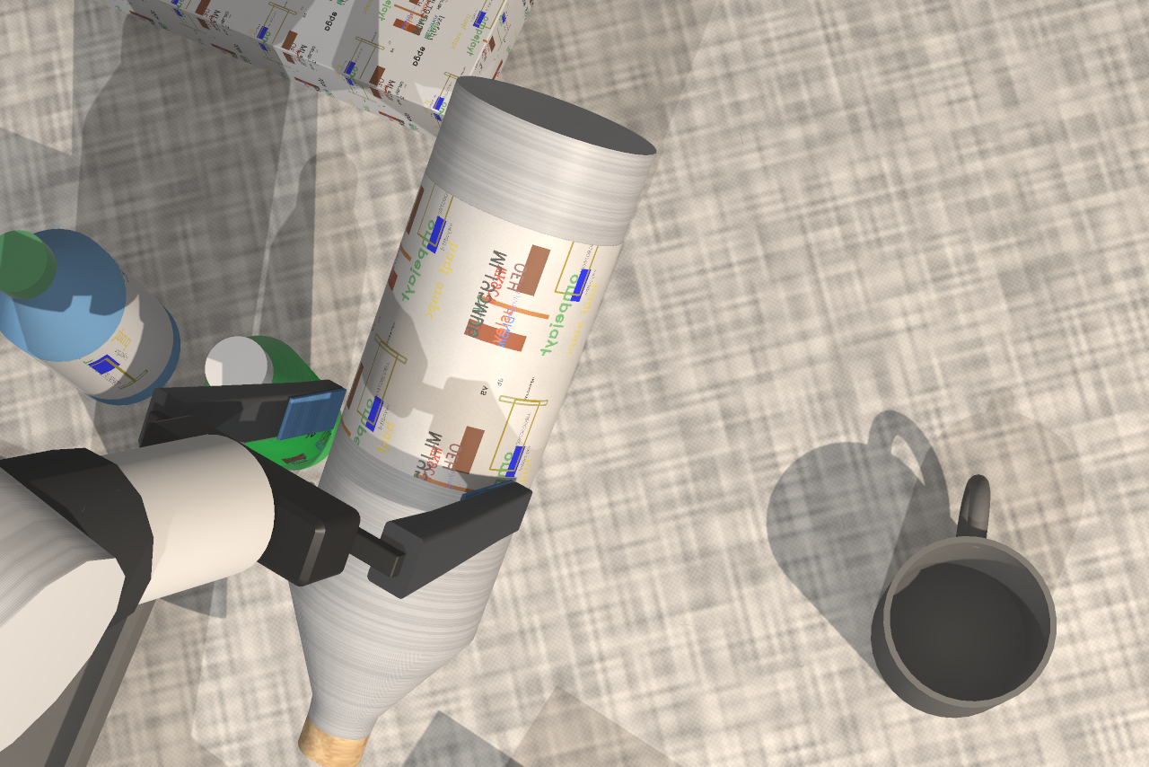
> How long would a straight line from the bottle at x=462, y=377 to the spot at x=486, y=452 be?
~0.035 m
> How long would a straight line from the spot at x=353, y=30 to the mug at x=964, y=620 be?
~0.447 m
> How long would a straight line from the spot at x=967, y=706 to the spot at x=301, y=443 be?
~0.355 m
